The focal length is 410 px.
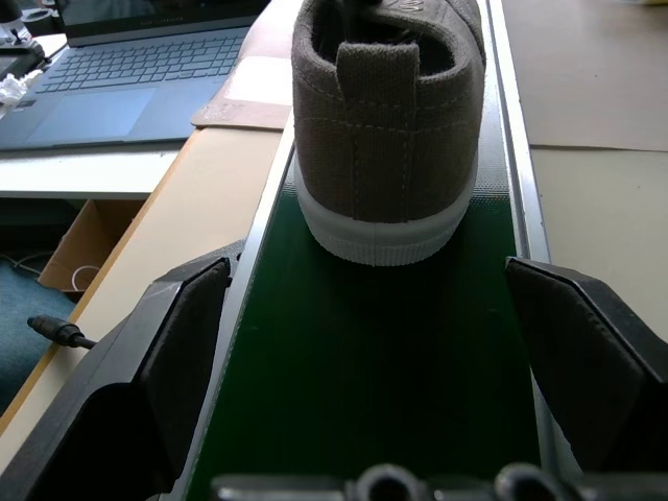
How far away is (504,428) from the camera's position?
0.10 metres

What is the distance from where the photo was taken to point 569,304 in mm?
76

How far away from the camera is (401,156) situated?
9.7 centimetres

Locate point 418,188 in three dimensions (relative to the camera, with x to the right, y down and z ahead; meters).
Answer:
(0.021, -0.017, 0.105)

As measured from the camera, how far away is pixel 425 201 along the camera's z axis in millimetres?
109

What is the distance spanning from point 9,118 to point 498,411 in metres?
0.59

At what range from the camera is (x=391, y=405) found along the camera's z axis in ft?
0.33

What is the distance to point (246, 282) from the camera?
131mm

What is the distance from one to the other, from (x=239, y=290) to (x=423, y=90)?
80mm

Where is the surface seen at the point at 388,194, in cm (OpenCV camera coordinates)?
(1.4, -1.5, 10.6)

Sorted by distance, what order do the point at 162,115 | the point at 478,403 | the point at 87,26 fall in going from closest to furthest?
1. the point at 478,403
2. the point at 162,115
3. the point at 87,26

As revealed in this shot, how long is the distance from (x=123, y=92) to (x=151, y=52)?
88 millimetres

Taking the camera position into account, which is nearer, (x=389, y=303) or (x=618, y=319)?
(x=618, y=319)

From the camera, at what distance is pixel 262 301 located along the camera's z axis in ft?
0.41

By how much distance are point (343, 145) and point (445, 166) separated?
0.03 m

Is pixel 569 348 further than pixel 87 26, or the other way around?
pixel 87 26

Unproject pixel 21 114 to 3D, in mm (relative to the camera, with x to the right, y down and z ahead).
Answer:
(-368, -163, 471)

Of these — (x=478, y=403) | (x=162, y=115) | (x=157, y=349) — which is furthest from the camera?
(x=162, y=115)

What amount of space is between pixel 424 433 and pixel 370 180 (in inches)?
2.46

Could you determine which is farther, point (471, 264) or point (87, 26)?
point (87, 26)

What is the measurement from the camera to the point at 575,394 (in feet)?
0.24

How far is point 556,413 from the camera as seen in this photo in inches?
3.13

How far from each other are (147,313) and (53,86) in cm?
57.7
